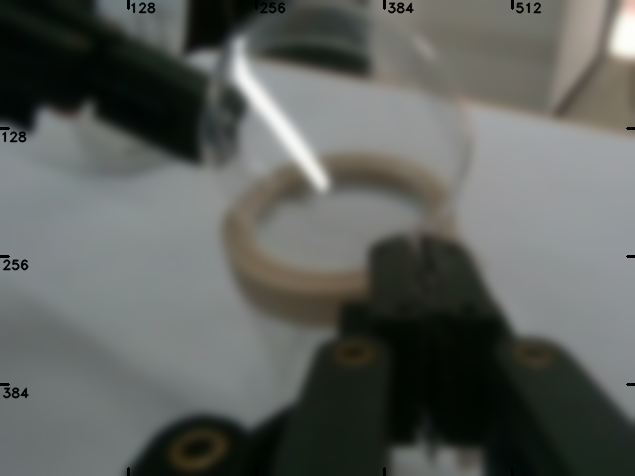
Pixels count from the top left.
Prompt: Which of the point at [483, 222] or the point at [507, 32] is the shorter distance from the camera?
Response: the point at [483, 222]

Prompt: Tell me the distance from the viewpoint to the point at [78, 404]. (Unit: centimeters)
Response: 23.4 cm

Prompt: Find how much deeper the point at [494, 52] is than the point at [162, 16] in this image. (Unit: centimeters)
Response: 129.1 cm

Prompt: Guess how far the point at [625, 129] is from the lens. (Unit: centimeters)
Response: 166.6 cm

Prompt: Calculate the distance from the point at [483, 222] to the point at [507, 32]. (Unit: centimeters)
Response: 156.5 cm

